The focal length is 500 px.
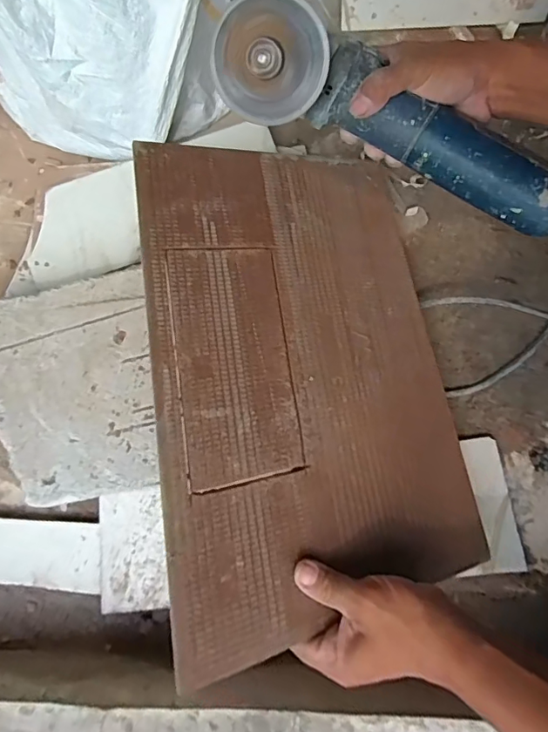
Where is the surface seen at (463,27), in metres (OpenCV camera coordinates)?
(0.254, -0.451, 0.572)

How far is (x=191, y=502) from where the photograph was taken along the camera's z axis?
404 millimetres

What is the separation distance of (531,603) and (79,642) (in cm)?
42.7

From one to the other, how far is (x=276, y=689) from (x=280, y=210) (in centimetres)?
38.4

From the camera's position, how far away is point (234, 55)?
1.087 feet

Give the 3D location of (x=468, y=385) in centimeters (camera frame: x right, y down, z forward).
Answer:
(20.6, 0.7, 56.3)

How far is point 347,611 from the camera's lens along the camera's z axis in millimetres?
422

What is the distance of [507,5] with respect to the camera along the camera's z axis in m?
0.541

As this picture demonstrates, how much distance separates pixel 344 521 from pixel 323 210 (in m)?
0.276

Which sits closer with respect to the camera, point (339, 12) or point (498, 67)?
point (498, 67)

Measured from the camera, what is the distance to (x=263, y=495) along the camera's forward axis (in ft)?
1.416

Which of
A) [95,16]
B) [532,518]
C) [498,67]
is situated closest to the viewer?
[498,67]

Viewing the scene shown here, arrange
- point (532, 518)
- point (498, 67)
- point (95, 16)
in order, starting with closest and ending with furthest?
1. point (498, 67)
2. point (95, 16)
3. point (532, 518)

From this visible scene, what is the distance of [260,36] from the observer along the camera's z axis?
0.317 meters

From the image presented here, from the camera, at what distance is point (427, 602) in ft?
1.371

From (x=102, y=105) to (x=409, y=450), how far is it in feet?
1.566

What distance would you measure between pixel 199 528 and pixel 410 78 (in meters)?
0.356

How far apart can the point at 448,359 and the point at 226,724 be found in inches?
14.39

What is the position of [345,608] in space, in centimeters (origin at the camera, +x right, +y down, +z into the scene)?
(5.0, 15.7, 42.2)

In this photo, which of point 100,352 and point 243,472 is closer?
point 243,472

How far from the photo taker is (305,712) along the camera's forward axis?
47.1 centimetres

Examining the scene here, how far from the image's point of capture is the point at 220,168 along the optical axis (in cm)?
44.0
